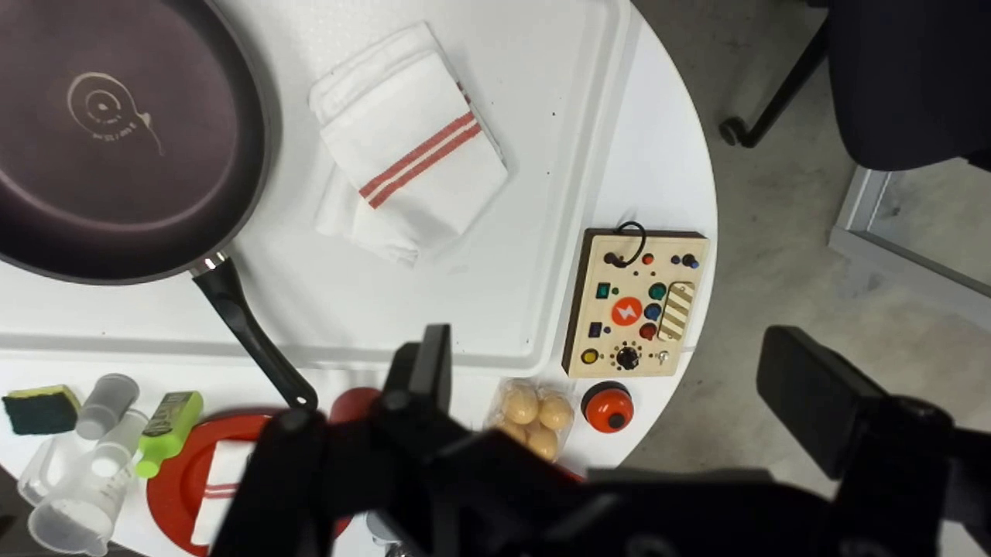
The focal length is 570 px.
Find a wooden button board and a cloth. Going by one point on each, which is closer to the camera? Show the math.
Wooden button board: pixel (631, 306), depth ≈ 69.8 cm
Cloth: pixel (418, 176), depth ≈ 57.8 cm
Compare the depths: 57.8 < 69.8
Closer: cloth
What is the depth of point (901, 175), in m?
1.565
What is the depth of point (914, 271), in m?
1.459
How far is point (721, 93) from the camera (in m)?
1.434
